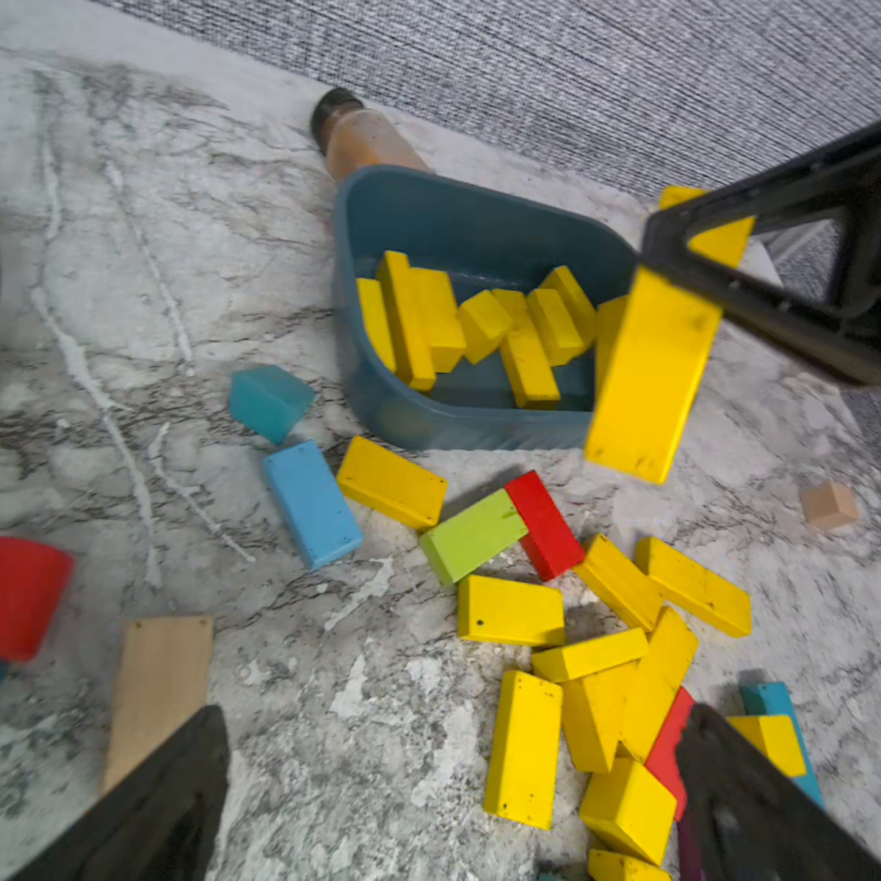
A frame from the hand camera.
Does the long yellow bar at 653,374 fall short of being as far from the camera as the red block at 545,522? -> yes
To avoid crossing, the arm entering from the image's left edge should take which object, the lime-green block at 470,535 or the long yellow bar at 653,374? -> the lime-green block
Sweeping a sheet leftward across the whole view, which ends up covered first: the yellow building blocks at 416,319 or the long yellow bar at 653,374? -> the long yellow bar
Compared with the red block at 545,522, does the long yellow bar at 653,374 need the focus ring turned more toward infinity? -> no
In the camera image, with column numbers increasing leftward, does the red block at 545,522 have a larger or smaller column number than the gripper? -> smaller
